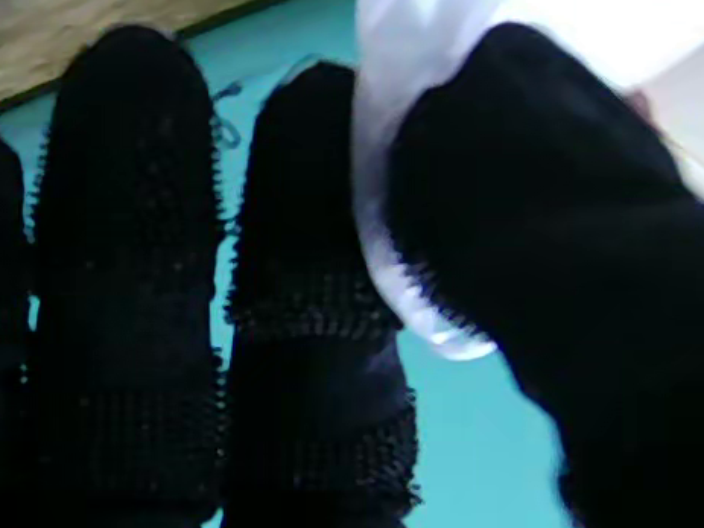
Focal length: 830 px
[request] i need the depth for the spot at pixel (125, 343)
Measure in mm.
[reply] 90 mm
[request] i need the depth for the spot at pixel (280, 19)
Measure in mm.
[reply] 192 mm
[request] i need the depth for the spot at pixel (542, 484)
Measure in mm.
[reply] 183 mm
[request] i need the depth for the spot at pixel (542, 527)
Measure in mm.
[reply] 180 mm
